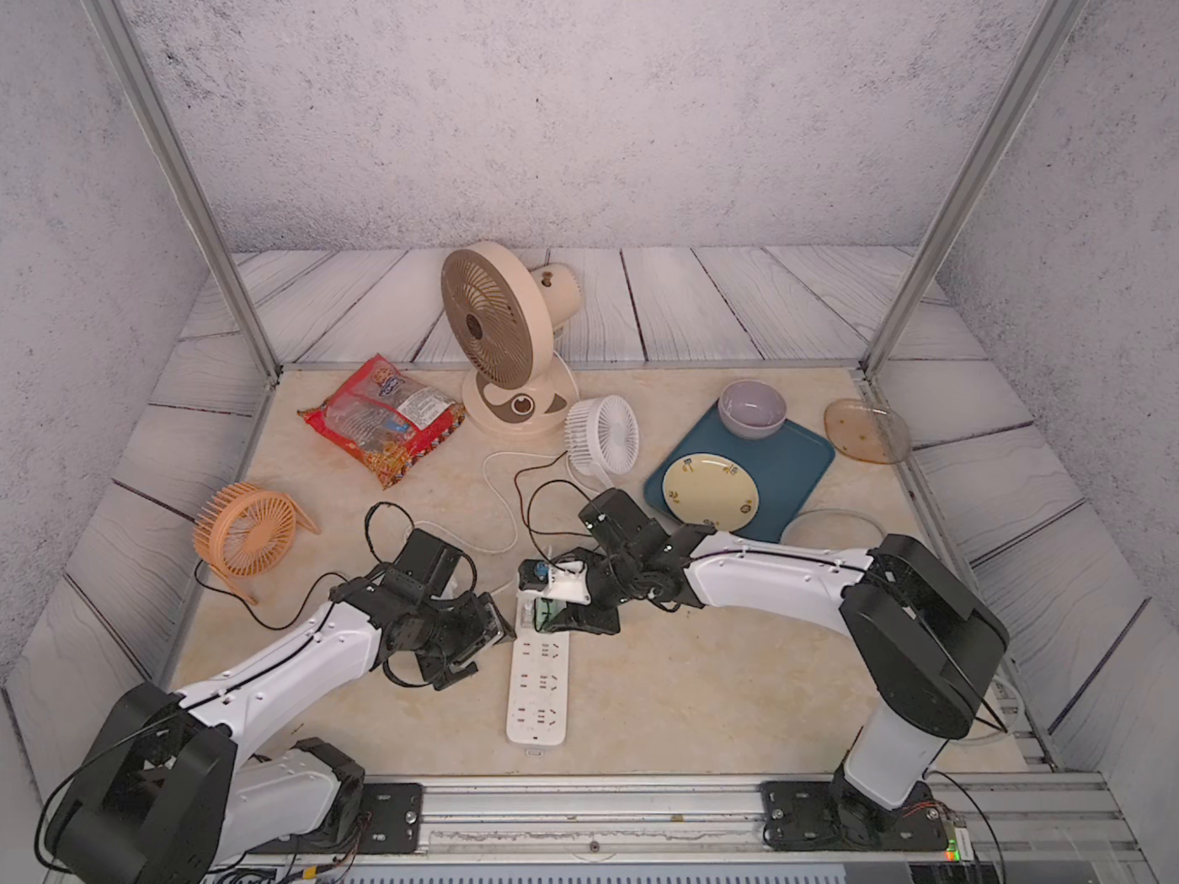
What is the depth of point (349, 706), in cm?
83.6
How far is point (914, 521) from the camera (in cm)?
102.0
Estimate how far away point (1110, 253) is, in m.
0.755
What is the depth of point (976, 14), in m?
0.816
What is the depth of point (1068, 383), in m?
0.816
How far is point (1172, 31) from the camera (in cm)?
67.3
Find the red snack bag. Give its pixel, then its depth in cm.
(386, 417), 107.7 cm
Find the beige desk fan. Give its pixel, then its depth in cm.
(503, 317), 93.3 cm
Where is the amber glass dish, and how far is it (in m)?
(860, 429), 1.138 m
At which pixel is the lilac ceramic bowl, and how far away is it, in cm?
(748, 409), 111.8 cm
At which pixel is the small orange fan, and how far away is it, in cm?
(239, 529), 88.2 cm
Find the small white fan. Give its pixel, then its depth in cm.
(602, 435), 98.5 cm
